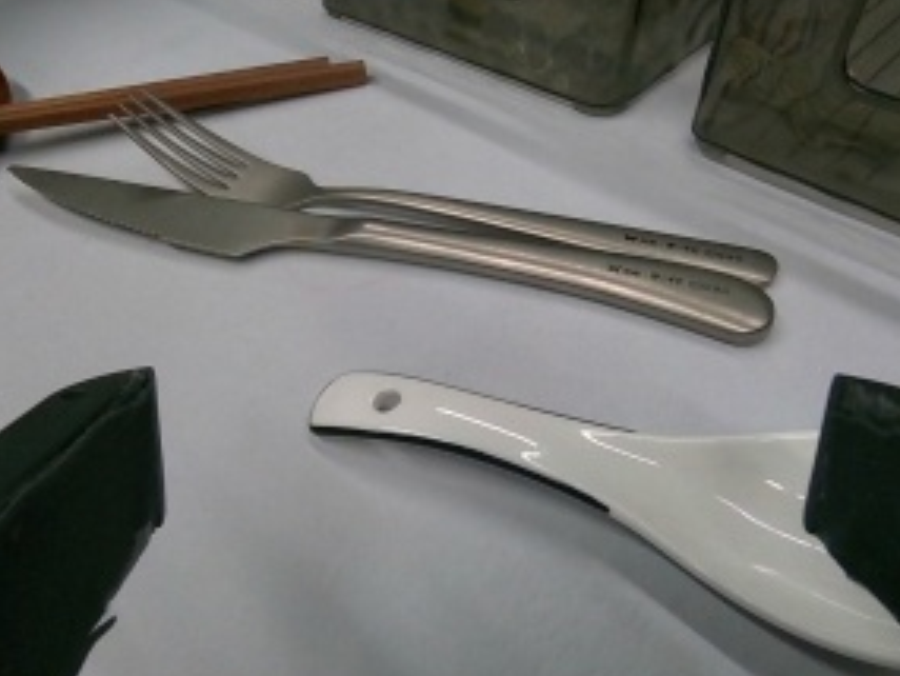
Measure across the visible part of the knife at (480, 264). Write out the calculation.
Actual size ≈ 21.7 cm
Opposite edges: (33, 188), (771, 314)
Size in the image = √((771 − 33)² + (314 − 188)²) = 749 px
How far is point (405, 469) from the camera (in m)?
0.145
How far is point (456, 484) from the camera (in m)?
0.142
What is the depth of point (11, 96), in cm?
25.5
